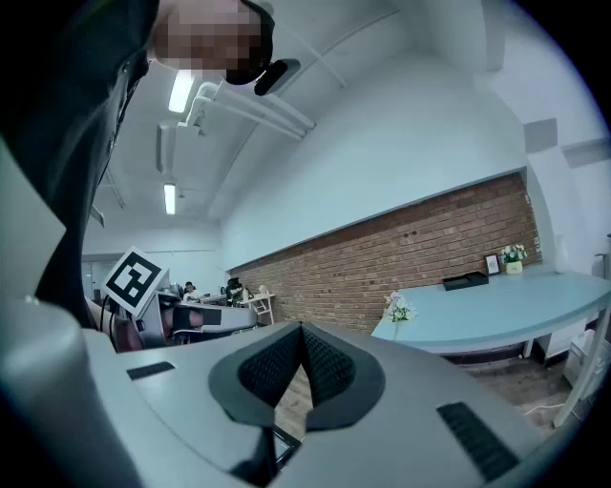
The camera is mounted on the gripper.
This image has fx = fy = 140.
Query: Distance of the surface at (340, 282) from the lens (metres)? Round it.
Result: 1.5 metres
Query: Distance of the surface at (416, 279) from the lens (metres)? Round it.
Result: 1.0 metres
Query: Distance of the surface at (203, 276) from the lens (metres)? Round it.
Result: 3.6 metres
